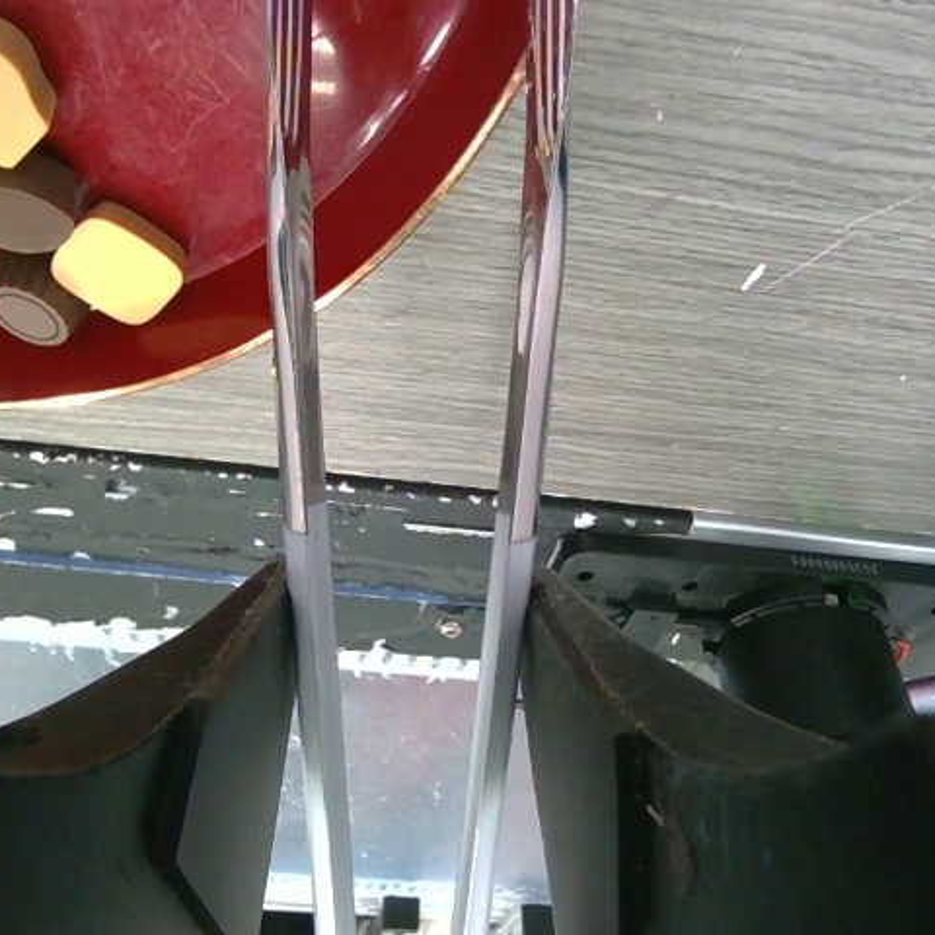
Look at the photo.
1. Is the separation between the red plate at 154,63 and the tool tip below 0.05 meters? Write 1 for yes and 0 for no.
0
